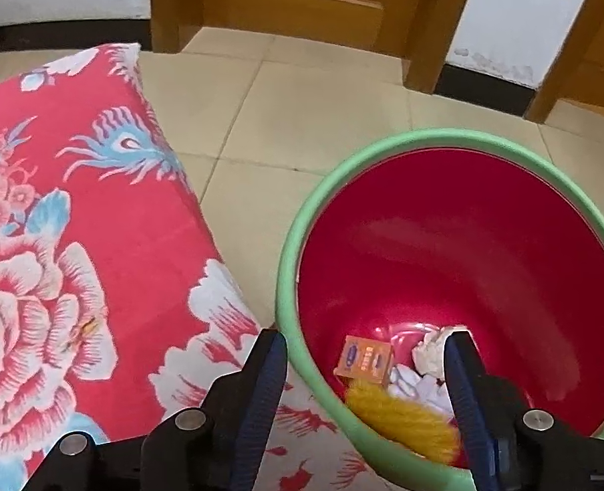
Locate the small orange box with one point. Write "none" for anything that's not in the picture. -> column 363, row 358
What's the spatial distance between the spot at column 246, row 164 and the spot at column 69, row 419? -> Around 911 mm
